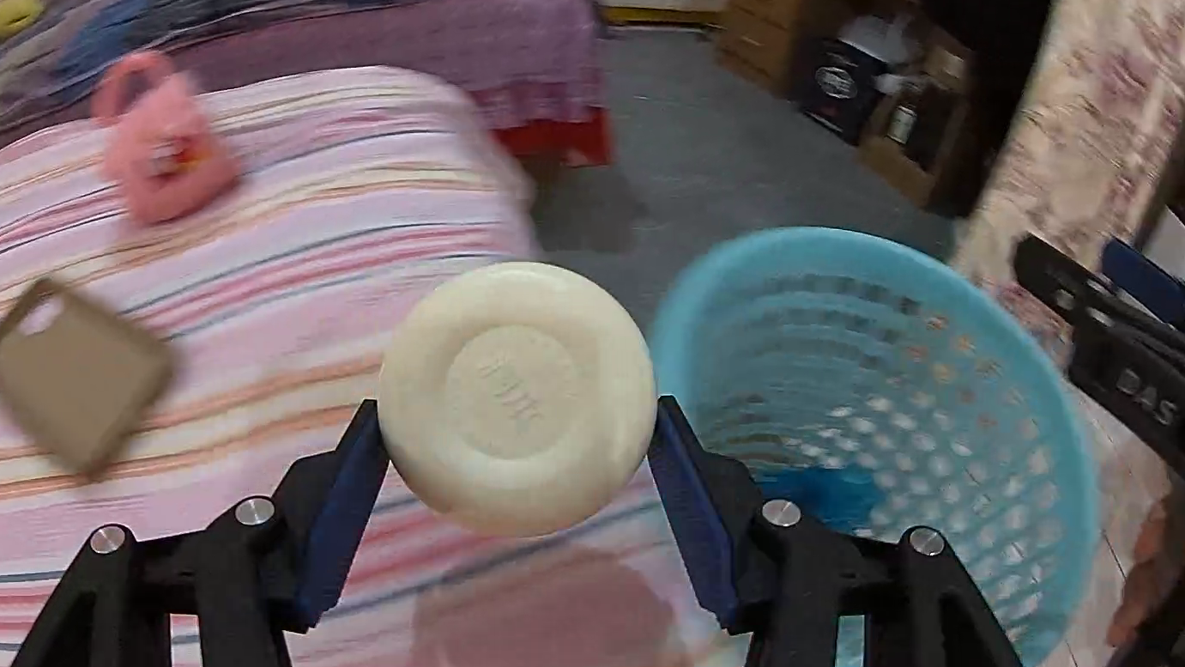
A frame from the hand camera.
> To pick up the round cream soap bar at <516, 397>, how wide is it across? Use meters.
0.056 meters
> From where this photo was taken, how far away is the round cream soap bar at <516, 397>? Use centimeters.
10.0 centimeters
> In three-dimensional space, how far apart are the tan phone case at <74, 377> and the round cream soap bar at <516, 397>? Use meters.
0.219 meters
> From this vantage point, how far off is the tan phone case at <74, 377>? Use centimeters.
17.8 centimeters
